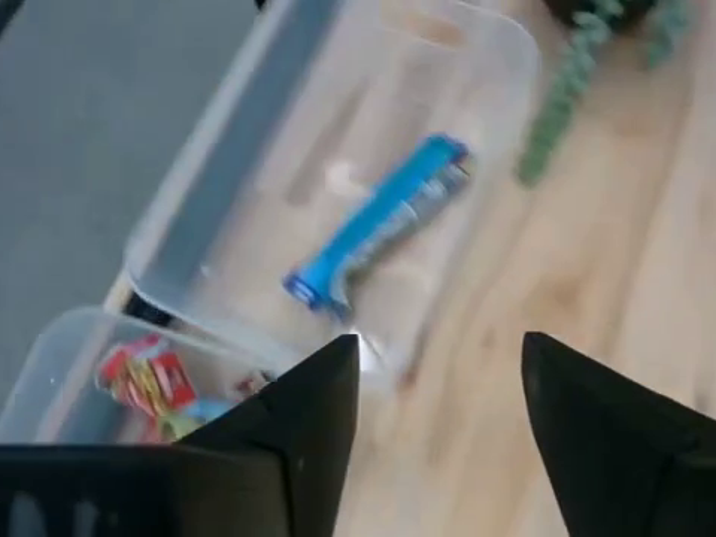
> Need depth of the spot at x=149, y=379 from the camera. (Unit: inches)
Maybe 9.7 inches.
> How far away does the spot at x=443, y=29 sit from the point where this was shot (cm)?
32.7 centimetres or so.
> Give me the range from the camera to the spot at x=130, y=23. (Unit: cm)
The depth is 144.4 centimetres.
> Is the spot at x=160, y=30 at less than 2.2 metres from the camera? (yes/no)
Yes.
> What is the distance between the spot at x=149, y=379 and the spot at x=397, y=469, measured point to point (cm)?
It's about 13.6 centimetres.
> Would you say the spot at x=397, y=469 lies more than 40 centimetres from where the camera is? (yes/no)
No.
